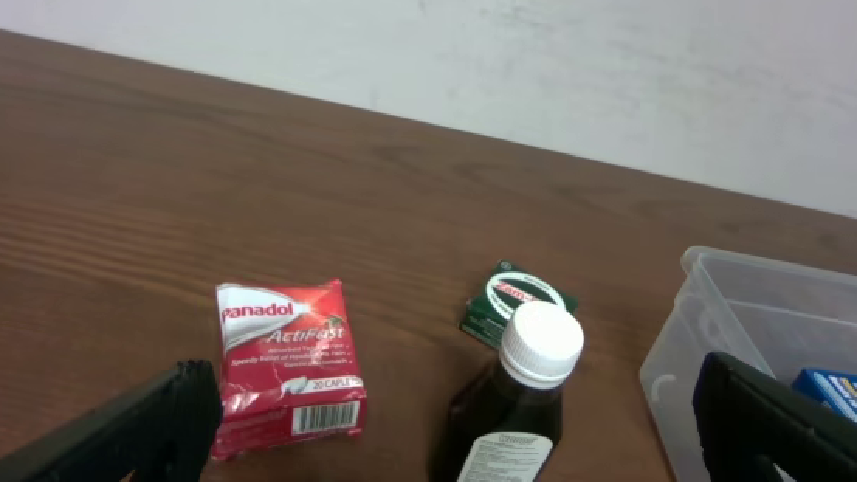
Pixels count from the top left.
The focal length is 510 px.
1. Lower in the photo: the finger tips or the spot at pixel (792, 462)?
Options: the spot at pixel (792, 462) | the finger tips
the spot at pixel (792, 462)
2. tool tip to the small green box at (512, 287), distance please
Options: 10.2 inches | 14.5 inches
10.2 inches
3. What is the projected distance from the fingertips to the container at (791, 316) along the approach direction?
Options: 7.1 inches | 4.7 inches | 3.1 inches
7.1 inches
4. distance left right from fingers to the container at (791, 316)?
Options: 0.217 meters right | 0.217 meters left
0.217 meters right
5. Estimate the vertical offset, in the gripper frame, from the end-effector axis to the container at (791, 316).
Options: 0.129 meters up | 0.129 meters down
0.129 meters down
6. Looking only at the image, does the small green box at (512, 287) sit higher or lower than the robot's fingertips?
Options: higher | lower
higher
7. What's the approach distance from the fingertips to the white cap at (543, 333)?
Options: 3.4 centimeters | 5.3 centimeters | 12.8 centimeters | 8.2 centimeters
8.2 centimeters
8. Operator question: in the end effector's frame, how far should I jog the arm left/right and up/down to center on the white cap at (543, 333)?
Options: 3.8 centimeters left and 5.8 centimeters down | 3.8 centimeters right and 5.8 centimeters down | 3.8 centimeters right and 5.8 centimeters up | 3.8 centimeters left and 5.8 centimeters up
3.8 centimeters right and 5.8 centimeters down
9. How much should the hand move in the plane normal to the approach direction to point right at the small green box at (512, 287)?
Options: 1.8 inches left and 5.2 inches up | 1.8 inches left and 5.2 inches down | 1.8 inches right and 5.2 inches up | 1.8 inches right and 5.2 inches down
1.8 inches right and 5.2 inches down
